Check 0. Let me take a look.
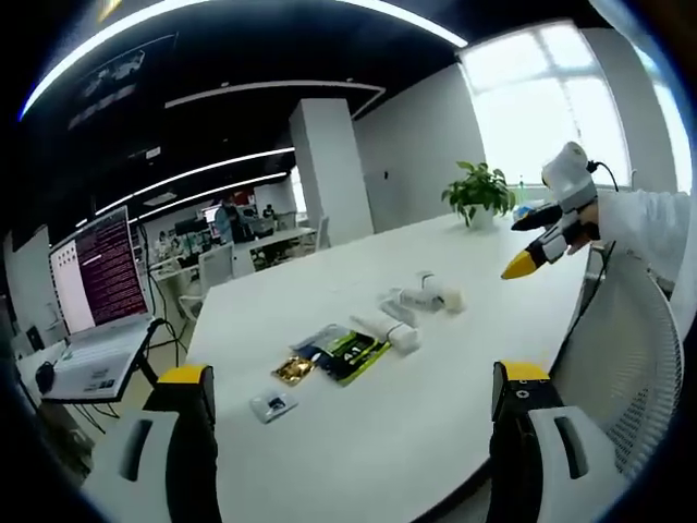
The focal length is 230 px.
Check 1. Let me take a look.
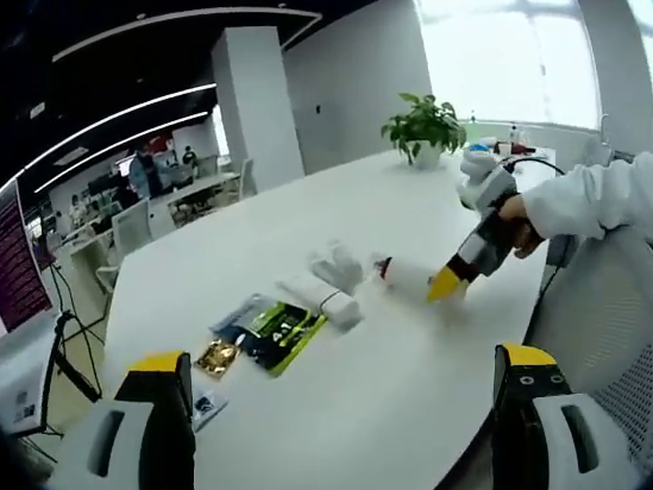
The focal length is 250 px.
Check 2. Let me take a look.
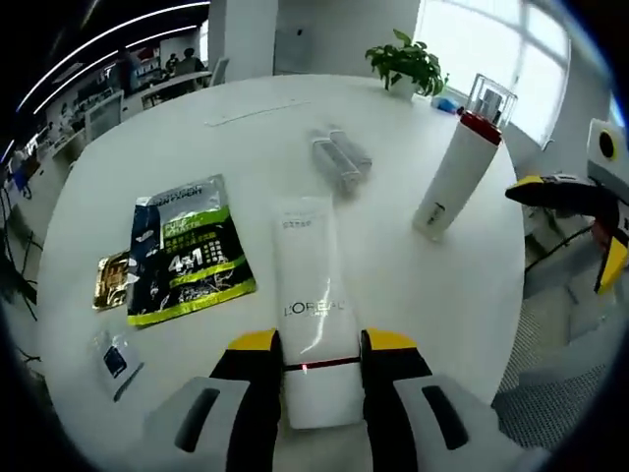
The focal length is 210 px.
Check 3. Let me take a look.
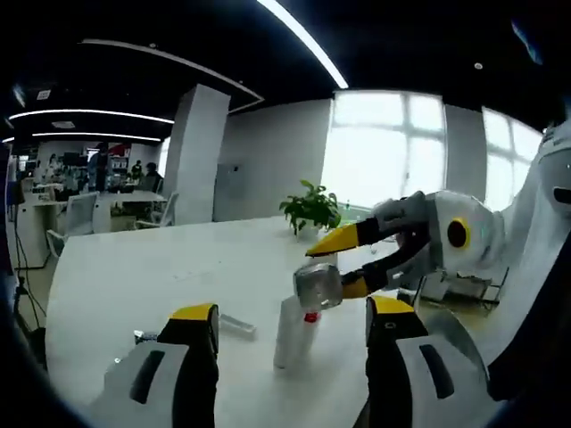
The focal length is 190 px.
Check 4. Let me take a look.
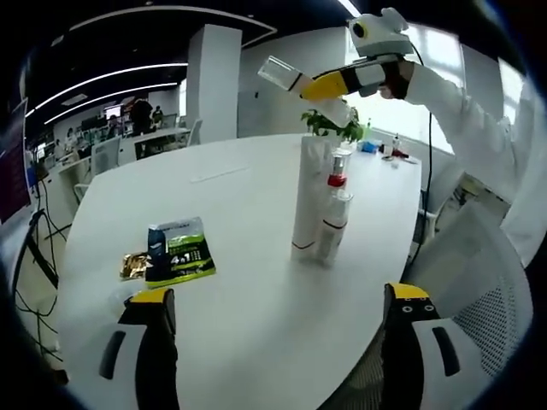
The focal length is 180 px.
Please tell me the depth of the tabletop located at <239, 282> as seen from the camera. 23.7 cm
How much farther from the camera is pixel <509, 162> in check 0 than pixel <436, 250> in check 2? 179.1 cm
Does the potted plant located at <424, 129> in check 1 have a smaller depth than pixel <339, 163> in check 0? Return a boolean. true
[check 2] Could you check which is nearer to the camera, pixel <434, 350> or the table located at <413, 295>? pixel <434, 350>
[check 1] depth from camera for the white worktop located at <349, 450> 18.1 cm
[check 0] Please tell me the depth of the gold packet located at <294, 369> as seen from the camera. 36.1 cm
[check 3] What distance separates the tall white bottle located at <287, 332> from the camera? 22.2 cm
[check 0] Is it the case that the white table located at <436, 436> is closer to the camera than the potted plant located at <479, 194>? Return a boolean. true
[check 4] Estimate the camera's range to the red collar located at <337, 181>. 24.2 cm
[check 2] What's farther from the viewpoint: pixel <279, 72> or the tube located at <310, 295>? pixel <279, 72>
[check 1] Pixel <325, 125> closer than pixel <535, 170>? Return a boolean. false
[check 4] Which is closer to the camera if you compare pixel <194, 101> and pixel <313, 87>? pixel <313, 87>
